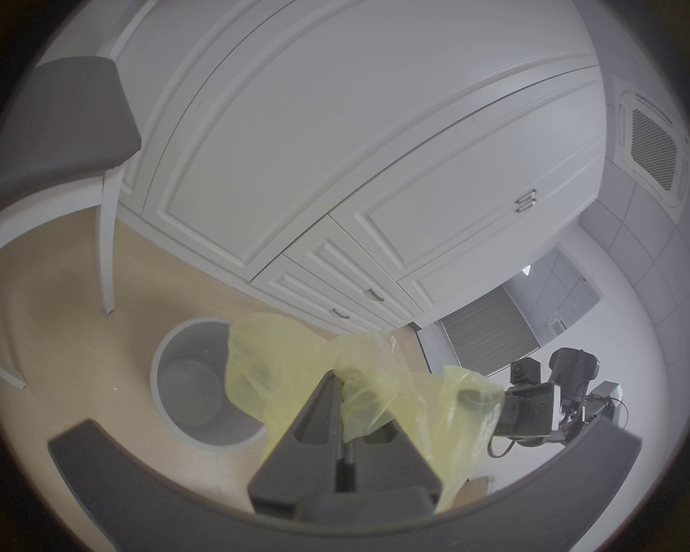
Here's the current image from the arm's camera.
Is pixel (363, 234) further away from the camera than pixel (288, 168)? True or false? True
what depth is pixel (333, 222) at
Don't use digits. Forty-eight centimetres
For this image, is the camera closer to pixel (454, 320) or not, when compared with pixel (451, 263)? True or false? False
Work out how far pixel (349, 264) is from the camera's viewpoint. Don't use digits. Sixty centimetres
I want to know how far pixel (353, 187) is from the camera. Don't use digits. Forty-two centimetres
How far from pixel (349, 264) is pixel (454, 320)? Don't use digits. Seven hundred twenty-seven centimetres
